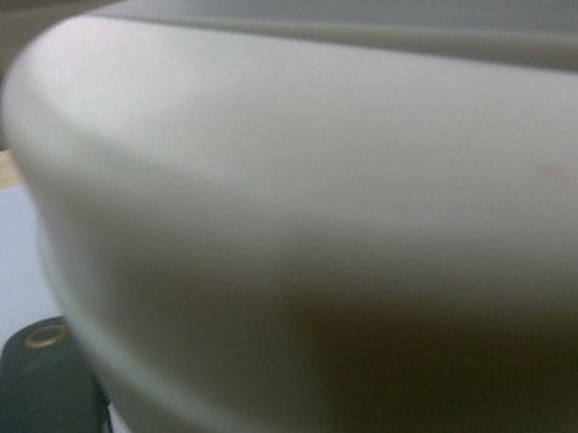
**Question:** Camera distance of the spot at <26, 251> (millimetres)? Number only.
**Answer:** 189

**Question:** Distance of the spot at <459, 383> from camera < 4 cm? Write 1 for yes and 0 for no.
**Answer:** 0

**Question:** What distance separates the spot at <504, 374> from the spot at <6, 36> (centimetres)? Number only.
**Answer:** 140.8

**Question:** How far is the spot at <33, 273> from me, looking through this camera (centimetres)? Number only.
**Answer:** 17.8

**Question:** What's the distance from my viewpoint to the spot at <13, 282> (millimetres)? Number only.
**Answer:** 174

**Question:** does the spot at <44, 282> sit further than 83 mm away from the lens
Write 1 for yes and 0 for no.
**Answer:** 1

